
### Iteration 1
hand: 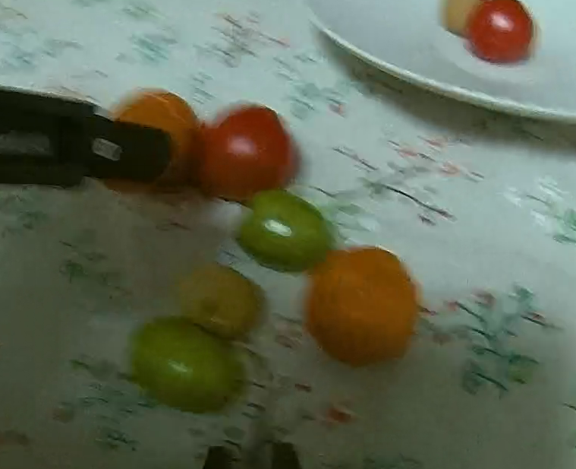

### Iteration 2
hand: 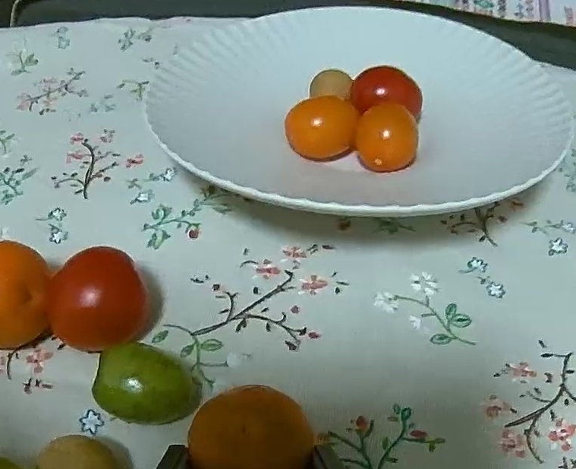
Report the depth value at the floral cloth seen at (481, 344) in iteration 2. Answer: 20.5 cm
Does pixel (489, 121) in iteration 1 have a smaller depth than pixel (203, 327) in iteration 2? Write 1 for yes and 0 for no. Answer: 0
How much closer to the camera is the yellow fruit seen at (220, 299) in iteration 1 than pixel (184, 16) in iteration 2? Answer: 25.5 cm
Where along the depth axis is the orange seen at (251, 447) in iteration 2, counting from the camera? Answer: 12.6 cm
